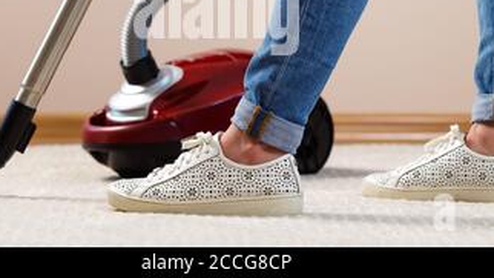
<question>I'd like the real length of the sneaker sole @ (212, 206), please. [metres]</question>
<answer>0.25 m.</answer>
<question>whats closer to the camera the red plastic body or the sneaker sole @ (212, 206)</question>
<answer>The sneaker sole.</answer>
<question>Length of the white sneaker @ (212, 185) (longest side)? [metres]</question>
<answer>0.25 m.</answer>
<question>need width of the white sneaker @ (212, 185)
[metres]</question>
<answer>0.10 m.</answer>
